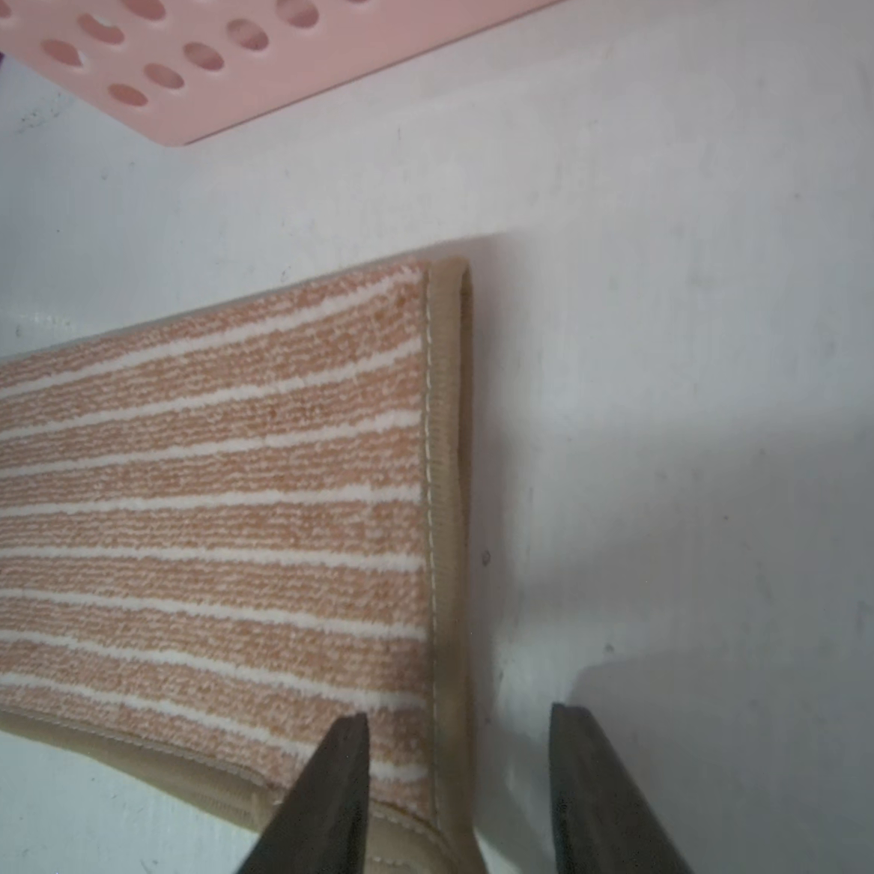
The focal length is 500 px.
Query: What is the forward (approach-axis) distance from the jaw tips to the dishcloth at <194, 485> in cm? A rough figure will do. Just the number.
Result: 5
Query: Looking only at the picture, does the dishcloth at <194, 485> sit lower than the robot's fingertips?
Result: no
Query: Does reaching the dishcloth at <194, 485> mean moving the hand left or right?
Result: left
